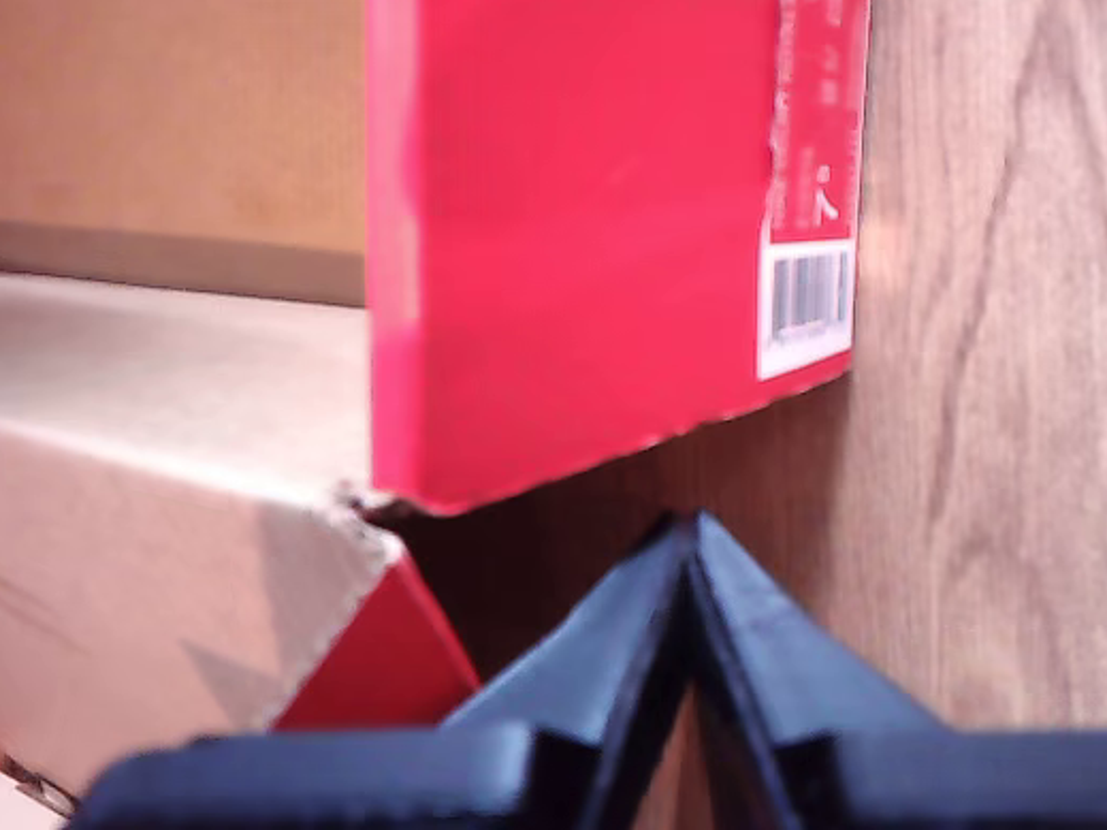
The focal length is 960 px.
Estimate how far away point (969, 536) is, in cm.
17.2
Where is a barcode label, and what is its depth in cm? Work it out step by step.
Location: (805, 276)
Edges: (804, 365), (809, 244)
Size in pixels = √((809 − 804)² + (365 − 244)²) = 121 px
Real size ≈ 1.9 cm
Distance = focal length × real size / size in pixels = 960 × 1.9 / 121 = 15.1 cm
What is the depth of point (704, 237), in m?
0.12
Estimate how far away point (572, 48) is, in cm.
9.4
